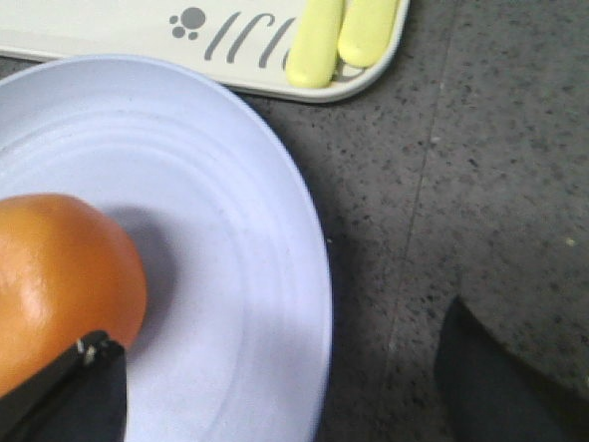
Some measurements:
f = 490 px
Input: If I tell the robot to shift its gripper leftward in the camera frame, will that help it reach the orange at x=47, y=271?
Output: Yes.
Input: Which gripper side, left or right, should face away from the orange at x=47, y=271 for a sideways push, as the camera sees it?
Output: Right.
